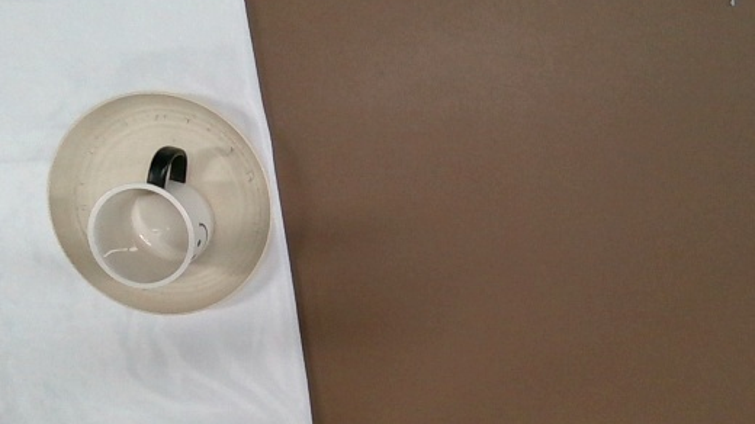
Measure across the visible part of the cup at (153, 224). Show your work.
Physical size ≈ 11.1 cm
Endpoints: (102, 266), (196, 191)
Apparent size = sqrt((196 - 102)^2 + (266 - 191)^2) = 120 px
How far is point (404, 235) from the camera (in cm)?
60.5
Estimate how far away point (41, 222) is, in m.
0.592
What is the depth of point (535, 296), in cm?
62.2
